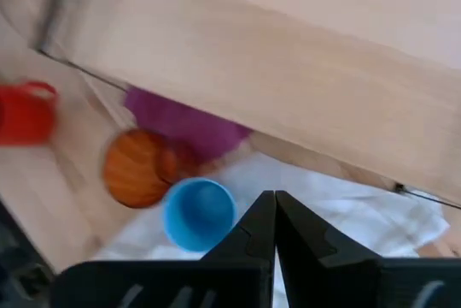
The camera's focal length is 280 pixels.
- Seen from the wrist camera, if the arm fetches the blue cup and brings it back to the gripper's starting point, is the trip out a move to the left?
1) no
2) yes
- 2)
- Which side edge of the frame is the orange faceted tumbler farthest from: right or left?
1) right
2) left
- 1)
